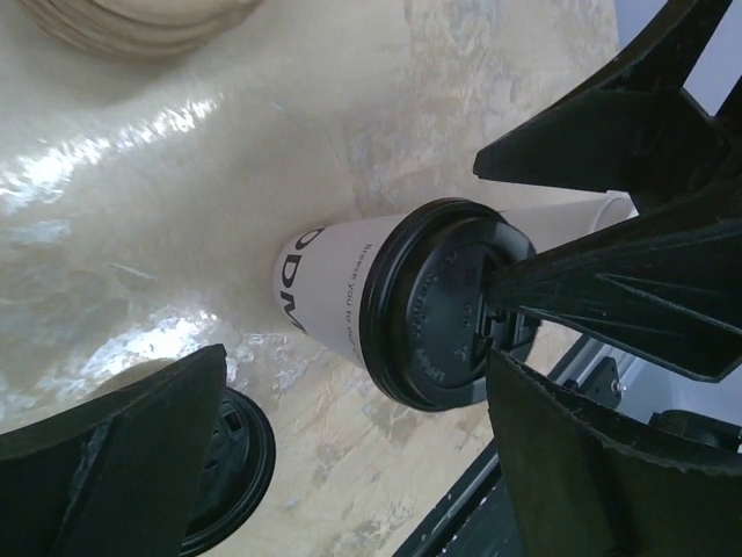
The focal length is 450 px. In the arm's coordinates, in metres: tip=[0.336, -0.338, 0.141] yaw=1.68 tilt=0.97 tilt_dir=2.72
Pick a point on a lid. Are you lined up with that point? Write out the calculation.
Lid: at (240, 457)
Going straight down, the gripper lands at: (228, 317)
Offset right in the picture ≈ 0.002 m
Offset up in the picture ≈ -0.074 m
Picture right, in the arm's axes = (cos(yaw), sin(yaw)) = (cos(1.68), sin(1.68)) = (-0.109, 0.994)
Picture up, in the arm's axes = (-sin(yaw), cos(yaw)) = (-0.994, -0.109)
Move = offset right × picture right + offset up × picture up = 0.002 × (-0.109, 0.994) + (-0.074) × (-0.994, -0.109) = (0.073, 0.010) m
New position = tip + move = (0.336, -0.338) + (0.073, 0.010) = (0.409, -0.328) m
Distance to move = √(0.073² + 0.010²) = 0.074 m
Lined up (within 0.02 m)? 0.074 ≥ 0.02, so no
